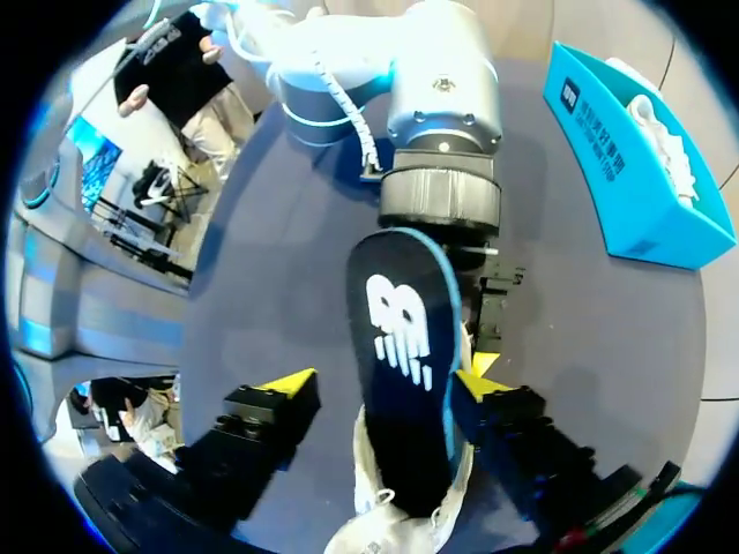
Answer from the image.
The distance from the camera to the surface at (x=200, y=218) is 59.1 in.
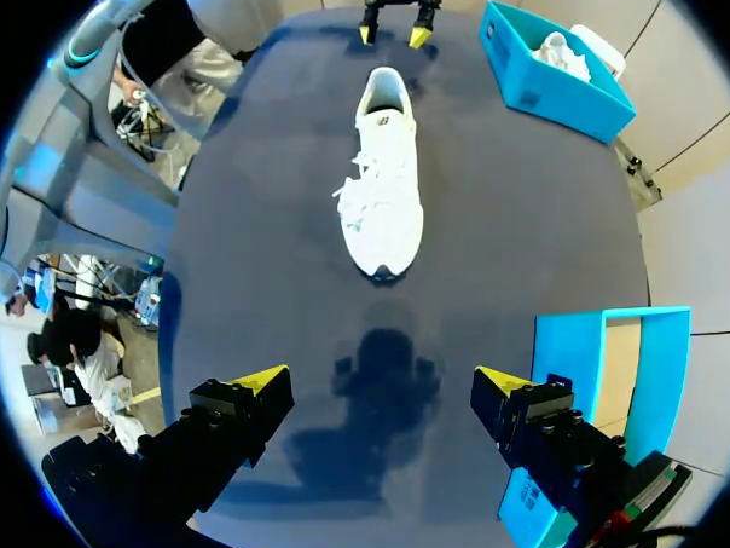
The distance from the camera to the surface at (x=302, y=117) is 15.9 in.
